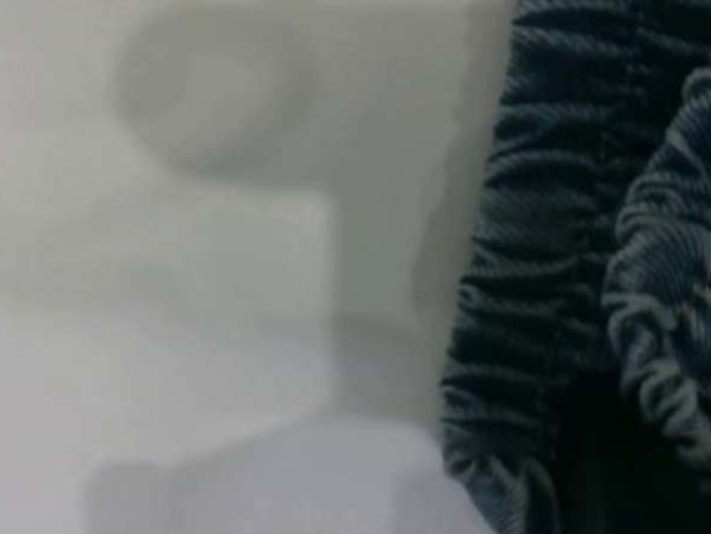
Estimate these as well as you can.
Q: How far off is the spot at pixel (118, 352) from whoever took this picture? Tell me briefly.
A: 145 mm, roughly.
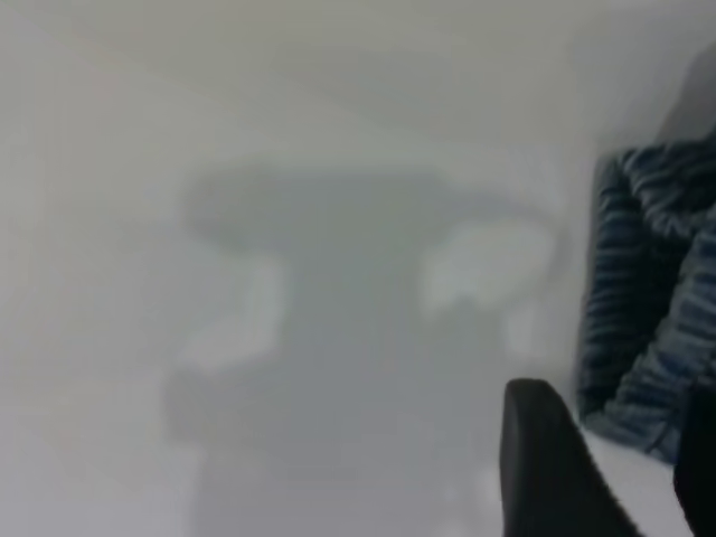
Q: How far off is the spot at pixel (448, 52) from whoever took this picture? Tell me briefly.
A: 257 mm, roughly.
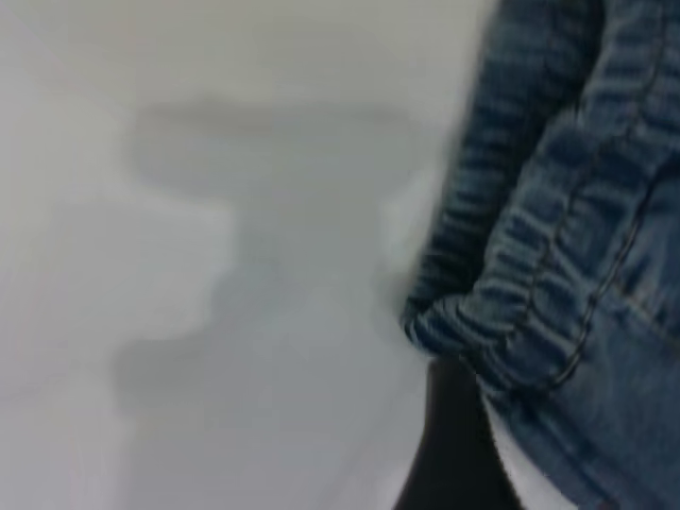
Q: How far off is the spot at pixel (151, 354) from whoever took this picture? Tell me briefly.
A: 228 mm, roughly.
